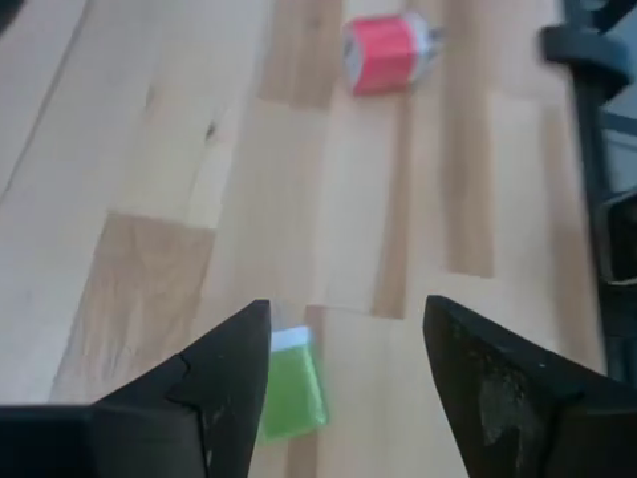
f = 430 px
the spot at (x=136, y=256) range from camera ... 17.7cm
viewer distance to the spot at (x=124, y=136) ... 19.5cm
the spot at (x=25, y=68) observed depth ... 19.8cm
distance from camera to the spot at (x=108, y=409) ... 3.5cm
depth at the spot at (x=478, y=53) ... 25.3cm
